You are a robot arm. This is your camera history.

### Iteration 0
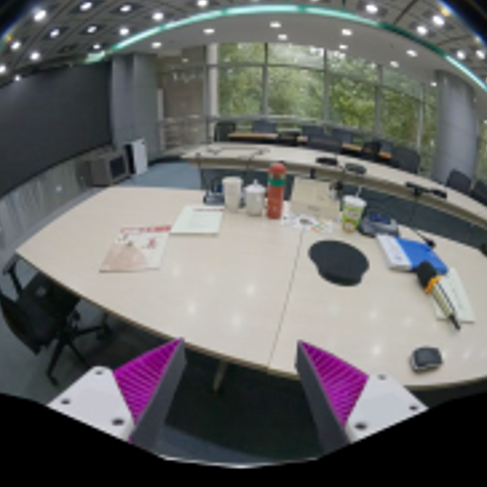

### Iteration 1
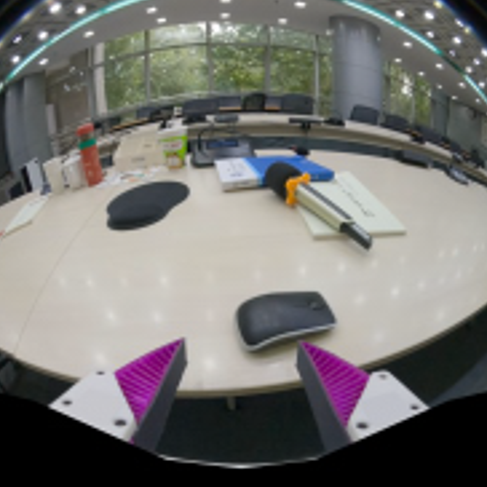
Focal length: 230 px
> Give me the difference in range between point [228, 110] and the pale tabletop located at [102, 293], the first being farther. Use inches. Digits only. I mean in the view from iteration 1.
119.6
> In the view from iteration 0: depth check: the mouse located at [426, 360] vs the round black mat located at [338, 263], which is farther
round black mat
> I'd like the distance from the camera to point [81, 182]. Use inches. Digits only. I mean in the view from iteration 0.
140.8
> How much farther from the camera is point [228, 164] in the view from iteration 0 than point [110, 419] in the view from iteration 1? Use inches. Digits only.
83.1
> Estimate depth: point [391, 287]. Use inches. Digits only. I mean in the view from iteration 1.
11.1
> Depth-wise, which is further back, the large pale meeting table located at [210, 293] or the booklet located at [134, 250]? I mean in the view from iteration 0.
booklet
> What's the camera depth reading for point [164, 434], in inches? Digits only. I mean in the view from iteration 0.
30.0
